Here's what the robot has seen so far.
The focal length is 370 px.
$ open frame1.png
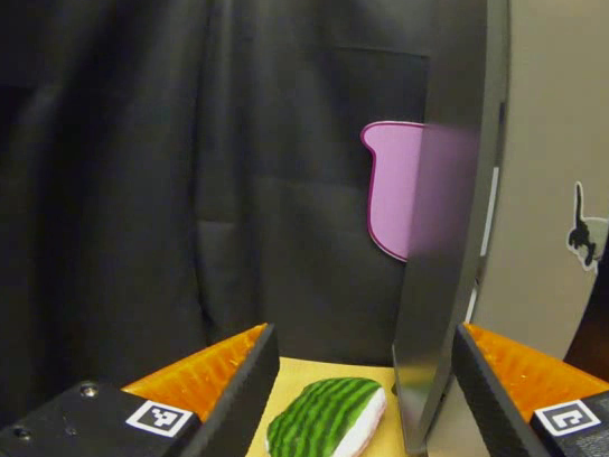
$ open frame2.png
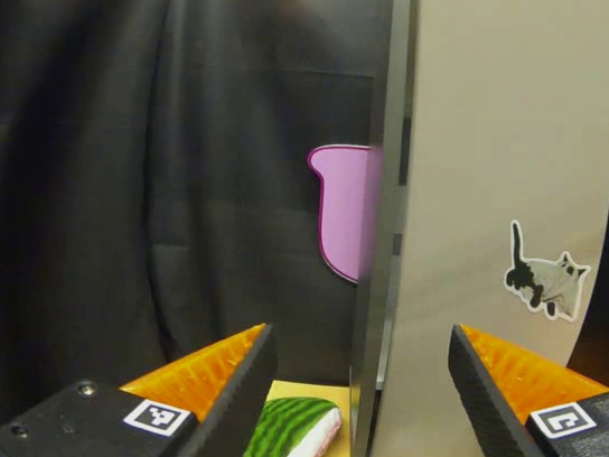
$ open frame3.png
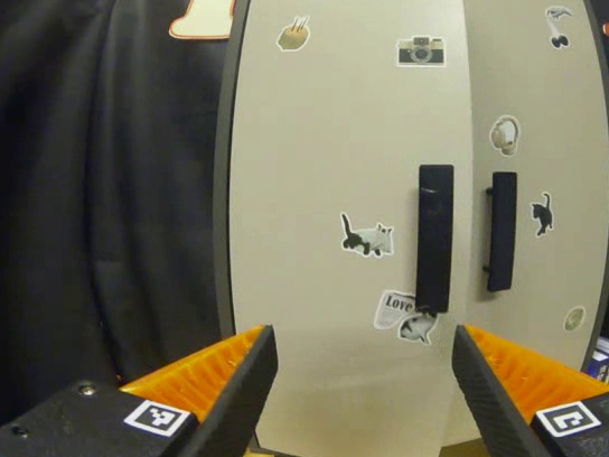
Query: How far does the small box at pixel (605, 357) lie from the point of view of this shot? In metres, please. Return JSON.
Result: {"result_m": 0.365}
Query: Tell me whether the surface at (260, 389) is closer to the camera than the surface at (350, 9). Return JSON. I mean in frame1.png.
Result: {"result": true}
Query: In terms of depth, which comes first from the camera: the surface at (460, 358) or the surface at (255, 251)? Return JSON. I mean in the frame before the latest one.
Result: {"result": "surface at (460, 358)"}
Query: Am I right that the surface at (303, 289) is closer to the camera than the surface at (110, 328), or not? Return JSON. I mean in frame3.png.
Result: {"result": true}
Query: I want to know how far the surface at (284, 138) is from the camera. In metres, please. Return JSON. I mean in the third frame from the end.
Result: {"result_m": 0.625}
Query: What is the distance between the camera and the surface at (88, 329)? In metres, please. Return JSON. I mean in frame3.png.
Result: {"result_m": 0.641}
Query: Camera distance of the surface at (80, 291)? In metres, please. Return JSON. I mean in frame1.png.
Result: {"result_m": 0.462}
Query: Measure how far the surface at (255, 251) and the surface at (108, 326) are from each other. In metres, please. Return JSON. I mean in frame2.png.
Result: {"result_m": 0.331}
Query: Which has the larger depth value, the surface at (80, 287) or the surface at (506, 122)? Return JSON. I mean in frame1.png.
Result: {"result": "surface at (80, 287)"}
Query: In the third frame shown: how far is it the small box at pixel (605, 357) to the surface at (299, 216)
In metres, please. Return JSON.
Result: {"result_m": 0.509}
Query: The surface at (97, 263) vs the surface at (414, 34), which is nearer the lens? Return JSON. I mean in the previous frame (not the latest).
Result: {"result": "surface at (414, 34)"}
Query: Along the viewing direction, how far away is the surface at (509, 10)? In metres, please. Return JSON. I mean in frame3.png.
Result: {"result_m": 0.315}
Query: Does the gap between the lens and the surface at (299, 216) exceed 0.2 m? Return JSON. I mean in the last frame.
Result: {"result": true}
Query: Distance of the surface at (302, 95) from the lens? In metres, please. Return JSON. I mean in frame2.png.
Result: {"result_m": 0.590}
